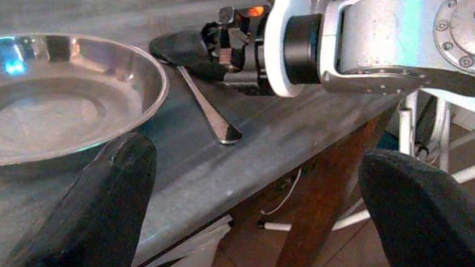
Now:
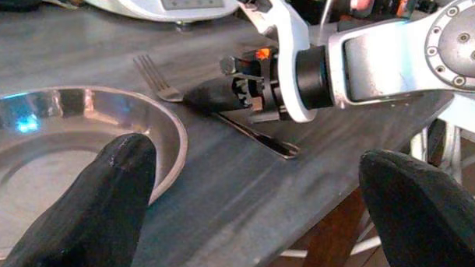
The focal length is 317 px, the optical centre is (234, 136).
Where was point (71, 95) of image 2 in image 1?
[58, 42]
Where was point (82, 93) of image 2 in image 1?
[68, 40]
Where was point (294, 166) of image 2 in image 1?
[274, 118]
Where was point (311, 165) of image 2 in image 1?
[290, 118]
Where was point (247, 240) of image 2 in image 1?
[221, 176]
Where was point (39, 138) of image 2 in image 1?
[26, 82]
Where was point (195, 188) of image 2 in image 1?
[176, 131]
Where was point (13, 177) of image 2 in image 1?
[0, 112]
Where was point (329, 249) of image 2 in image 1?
[314, 218]
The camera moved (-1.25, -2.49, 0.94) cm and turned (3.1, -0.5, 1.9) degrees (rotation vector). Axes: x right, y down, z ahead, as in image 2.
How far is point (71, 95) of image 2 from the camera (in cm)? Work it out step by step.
In image 1: (58, 42)
Lens distortion: small
Without the rotation = (58, 42) rotated by (-3.1, 0.5, -1.9) degrees = (61, 66)
Shift in y = 66 - 95 = -29 px
Pixels from centre = 66 - 136 = -70 px
Depth = (focal length × move down - pixels from centre × move ahead) / shift = (317 × (-2.49) - (-70) × 0.94) / (-29) = (-789.33 - (-65.8)) / (-29) = -723.53 / (-29) = 24.9 cm
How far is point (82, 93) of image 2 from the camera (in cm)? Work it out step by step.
In image 1: (68, 40)
Lens distortion: small
Without the rotation = (68, 40) rotated by (-3.1, 0.5, -1.9) degrees = (71, 64)
Shift in y = 64 - 93 = -29 px
Pixels from centre = 64 - 136 = -72 px
Depth = (focal length × move down - pixels from centre × move ahead) / shift = (317 × (-2.49) - (-72) × 0.94) / (-29) = (-789.33 - (-67.68)) / (-29) = -721.65 / (-29) = 24.9 cm
